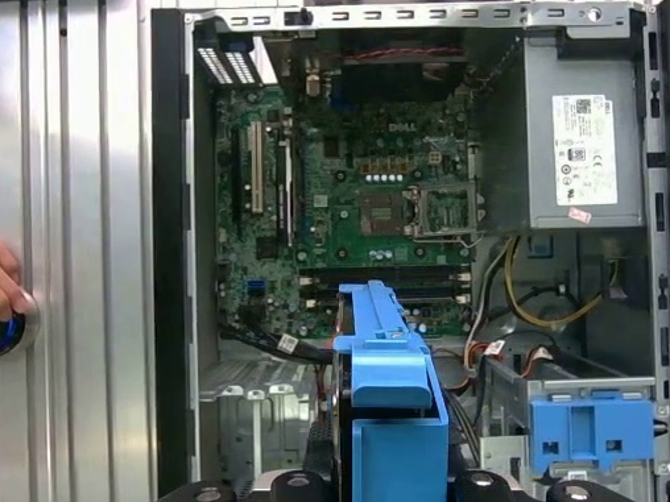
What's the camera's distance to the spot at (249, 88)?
I'd estimate 50.6 centimeters.

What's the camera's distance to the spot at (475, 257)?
I'd estimate 50.6 centimeters.

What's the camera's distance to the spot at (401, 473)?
I'd estimate 11.3 centimeters.

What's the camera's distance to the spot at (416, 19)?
I'd estimate 34.9 centimeters.

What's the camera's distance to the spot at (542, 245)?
I'd estimate 50.7 centimeters.

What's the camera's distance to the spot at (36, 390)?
I'd estimate 52.6 centimeters.

